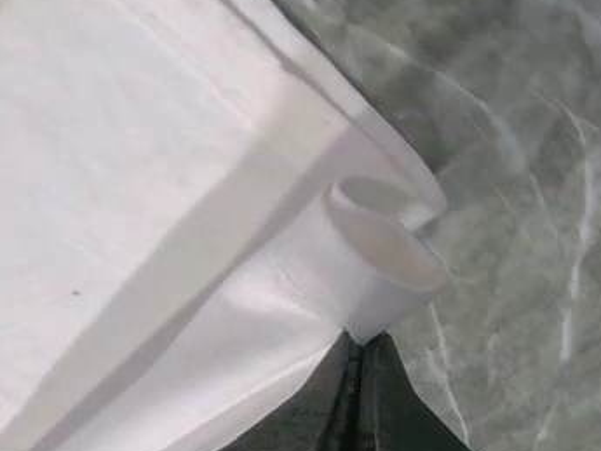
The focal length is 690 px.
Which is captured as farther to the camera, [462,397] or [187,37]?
[462,397]

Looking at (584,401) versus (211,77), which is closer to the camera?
(211,77)

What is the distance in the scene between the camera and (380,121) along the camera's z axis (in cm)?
19.2

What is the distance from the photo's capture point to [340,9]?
0.578ft

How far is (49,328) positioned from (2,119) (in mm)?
77

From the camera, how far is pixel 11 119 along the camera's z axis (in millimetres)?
201

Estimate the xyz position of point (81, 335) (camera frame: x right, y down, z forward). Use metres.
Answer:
(-0.075, 0.038, 0.245)

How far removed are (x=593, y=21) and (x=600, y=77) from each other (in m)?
0.016

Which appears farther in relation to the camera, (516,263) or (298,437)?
(516,263)

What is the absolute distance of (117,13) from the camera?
0.597 ft

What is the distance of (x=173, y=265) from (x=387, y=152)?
79mm

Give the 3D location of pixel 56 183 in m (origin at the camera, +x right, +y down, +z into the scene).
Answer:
(-0.070, -0.012, 0.211)

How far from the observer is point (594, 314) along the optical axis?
22.3 centimetres

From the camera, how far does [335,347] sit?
13.1 centimetres

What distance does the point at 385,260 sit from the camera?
140 millimetres

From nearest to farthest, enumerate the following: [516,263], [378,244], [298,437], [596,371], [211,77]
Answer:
[298,437]
[378,244]
[211,77]
[516,263]
[596,371]

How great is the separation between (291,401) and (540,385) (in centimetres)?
17.2

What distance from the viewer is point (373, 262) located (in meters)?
0.138

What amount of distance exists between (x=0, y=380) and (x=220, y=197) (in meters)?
0.117

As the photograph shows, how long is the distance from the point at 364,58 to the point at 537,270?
0.294 feet

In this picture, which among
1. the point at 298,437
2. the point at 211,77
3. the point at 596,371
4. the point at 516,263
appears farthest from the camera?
the point at 596,371

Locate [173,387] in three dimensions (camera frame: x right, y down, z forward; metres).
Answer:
(-0.044, 0.056, 0.243)

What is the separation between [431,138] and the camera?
0.193 meters
